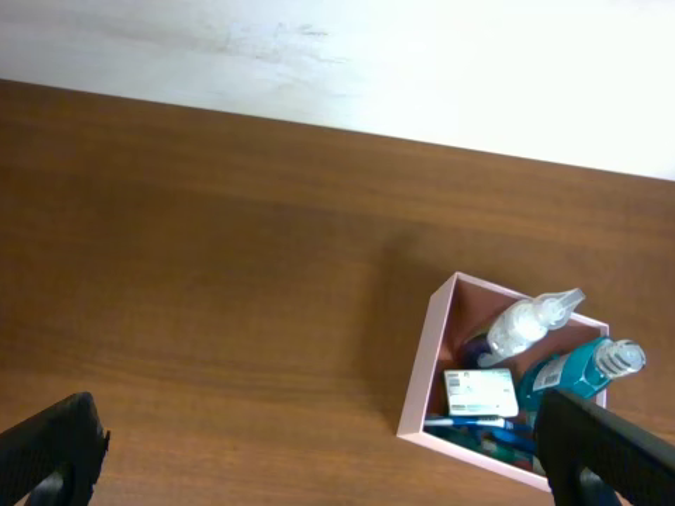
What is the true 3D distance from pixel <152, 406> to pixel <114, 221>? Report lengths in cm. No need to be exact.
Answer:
26
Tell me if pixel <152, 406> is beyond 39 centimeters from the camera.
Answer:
Yes.
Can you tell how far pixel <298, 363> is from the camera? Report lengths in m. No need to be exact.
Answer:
0.57
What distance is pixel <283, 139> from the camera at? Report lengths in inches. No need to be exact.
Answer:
28
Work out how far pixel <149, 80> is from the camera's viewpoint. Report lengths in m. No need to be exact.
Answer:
0.67
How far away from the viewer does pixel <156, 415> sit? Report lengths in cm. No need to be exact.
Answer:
52
